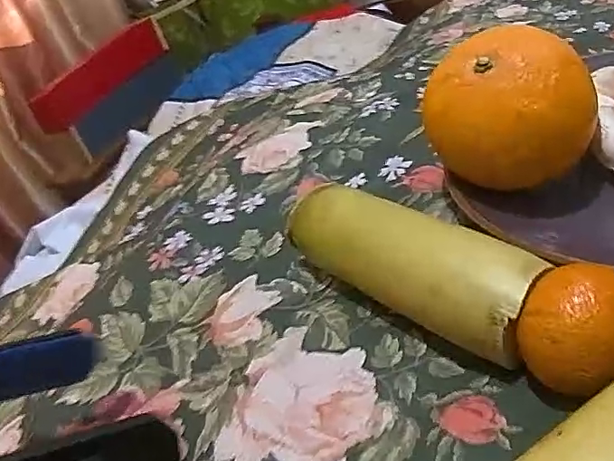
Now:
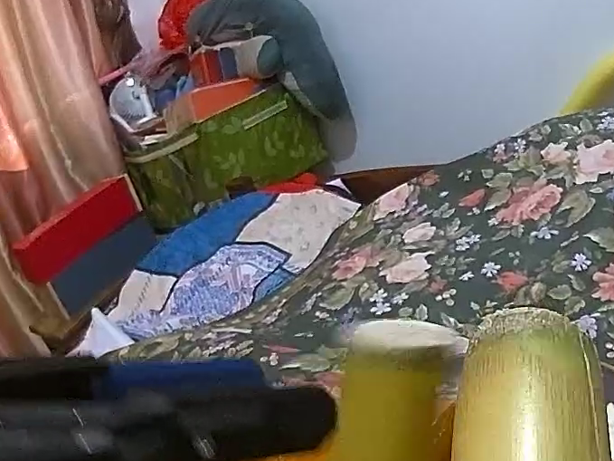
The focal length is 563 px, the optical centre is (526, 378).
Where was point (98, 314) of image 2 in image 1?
[137, 134]
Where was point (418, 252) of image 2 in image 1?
[517, 21]
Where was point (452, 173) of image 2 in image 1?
out of view
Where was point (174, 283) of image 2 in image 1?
[213, 104]
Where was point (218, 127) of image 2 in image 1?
out of view
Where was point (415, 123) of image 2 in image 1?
out of view
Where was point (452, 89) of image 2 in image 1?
out of view
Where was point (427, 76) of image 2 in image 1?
out of view
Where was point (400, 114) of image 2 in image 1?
out of view
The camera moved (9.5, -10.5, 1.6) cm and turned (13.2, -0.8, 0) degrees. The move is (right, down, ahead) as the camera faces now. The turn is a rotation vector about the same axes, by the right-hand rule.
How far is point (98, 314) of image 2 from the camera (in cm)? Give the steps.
In image 1: (137, 134)
Lens distortion: too large to triangulate
Depth ≈ 65.3 cm
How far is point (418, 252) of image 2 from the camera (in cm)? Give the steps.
In image 1: (517, 21)
Lens distortion: too large to triangulate
Depth ≈ 49.0 cm
